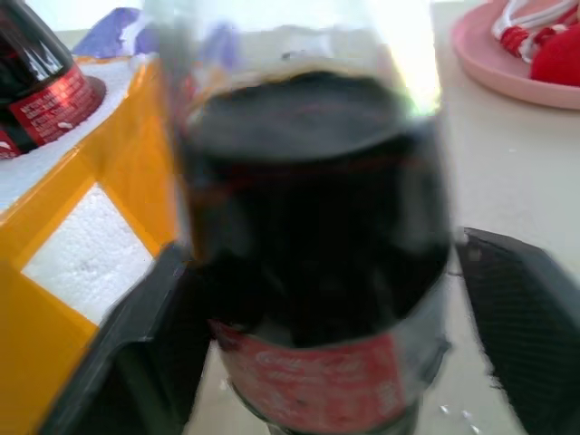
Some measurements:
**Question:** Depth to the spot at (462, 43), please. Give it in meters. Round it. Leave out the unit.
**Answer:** 0.30

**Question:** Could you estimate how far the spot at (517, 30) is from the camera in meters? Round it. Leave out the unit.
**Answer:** 0.26

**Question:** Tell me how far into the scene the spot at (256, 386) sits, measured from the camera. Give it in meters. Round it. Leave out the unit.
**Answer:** 0.07

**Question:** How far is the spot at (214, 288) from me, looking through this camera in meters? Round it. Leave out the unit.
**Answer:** 0.07

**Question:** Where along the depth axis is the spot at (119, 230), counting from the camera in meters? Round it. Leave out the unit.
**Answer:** 0.13

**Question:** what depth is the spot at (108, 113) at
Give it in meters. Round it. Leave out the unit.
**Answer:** 0.13

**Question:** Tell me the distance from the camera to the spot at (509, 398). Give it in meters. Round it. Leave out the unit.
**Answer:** 0.07

